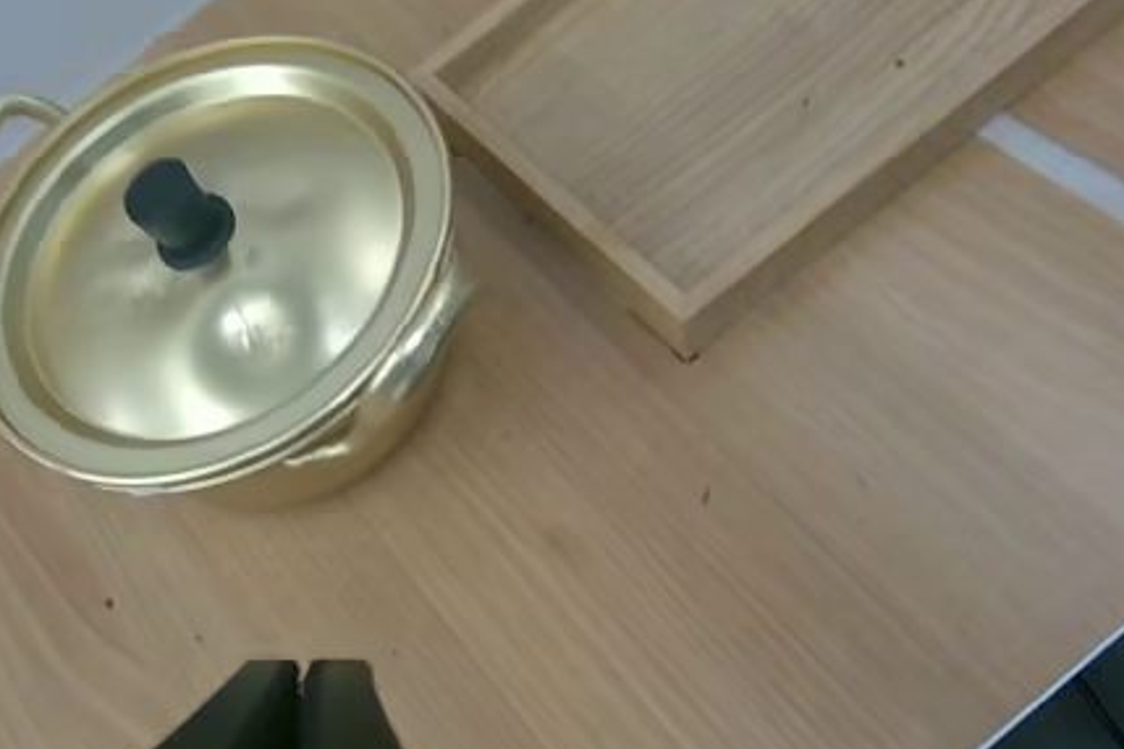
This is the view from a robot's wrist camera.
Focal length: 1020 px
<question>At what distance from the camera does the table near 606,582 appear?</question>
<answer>29.4 centimetres</answer>
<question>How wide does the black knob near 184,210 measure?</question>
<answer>1.9 centimetres</answer>
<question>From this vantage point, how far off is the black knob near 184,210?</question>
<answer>26.9 centimetres</answer>
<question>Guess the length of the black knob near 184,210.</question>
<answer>3.0 centimetres</answer>
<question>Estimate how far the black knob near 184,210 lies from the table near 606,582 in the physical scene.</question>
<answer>15.6 centimetres</answer>
